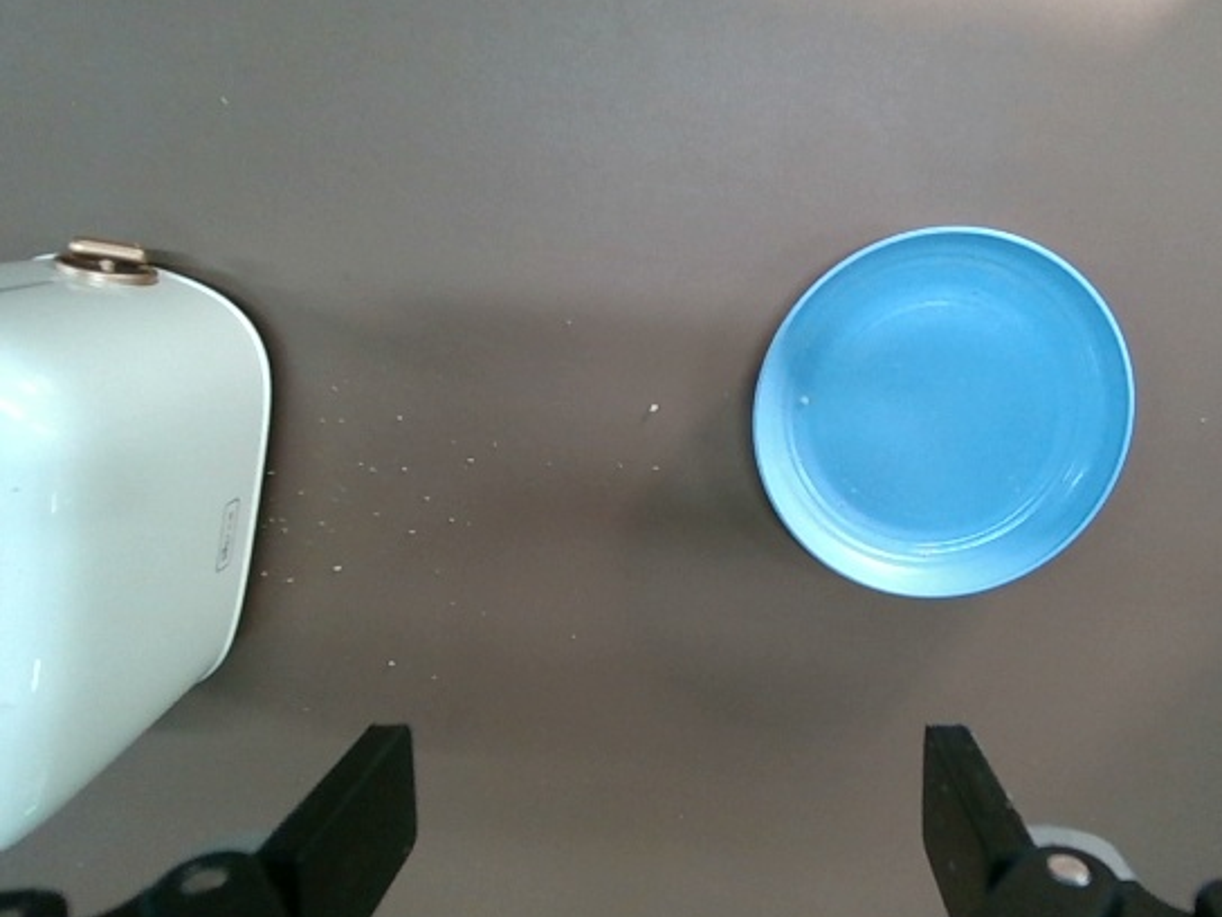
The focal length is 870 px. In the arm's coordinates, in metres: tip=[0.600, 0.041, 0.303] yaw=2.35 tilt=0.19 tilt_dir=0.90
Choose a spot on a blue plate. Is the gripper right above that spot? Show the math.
Blue plate: at (946, 394)
Going straight down, the gripper lands at: (692, 372)
Error right in the picture ~ 0.135 m
Error up in the picture ~ -0.013 m
Picture right, in the arm's axes = (cos(yaw), sin(yaw)) = (cos(2.35), sin(2.35)) = (-0.703, 0.711)
Picture up, in the arm's axes = (-sin(yaw), cos(yaw)) = (-0.711, -0.703)
Move = error right * picture right + error up * picture up = 0.135 * (-0.703, 0.711) + (-0.013) * (-0.711, -0.703) = (-0.086, 0.105) m
Goal = tip + move = (0.600, 0.041) + (-0.086, 0.105) = (0.514, 0.146) m
Distance to move = sqrt((-0.086)**2 + 0.105**2) = 0.136 m
Lined up (within 0.02 m)? 0.136 >= 0.02, so no
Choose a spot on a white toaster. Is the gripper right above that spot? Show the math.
White toaster: at (131, 369)
Going straight down, the gripper lands at: (692, 372)
Error right in the picture ~ -0.218 m
Error up in the picture ~ 0.034 m
Picture right, in the arm's axes = (cos(yaw), sin(yaw)) = (cos(2.35), sin(2.35)) = (-0.703, 0.711)
Picture up, in the arm's axes = (-sin(yaw), cos(yaw)) = (-0.711, -0.703)
Move = error right * picture right + error up * picture up = -0.218 * (-0.703, 0.711) + 0.034 * (-0.711, -0.703) = (0.129, -0.179) m
Goal = tip + move = (0.600, 0.041) + (0.129, -0.179) = (0.729, -0.138) m
Distance to move = sqrt(0.129**2 + (-0.179)**2) = 0.221 m
Lined up (within 0.02 m)? 0.221 >= 0.02, so no
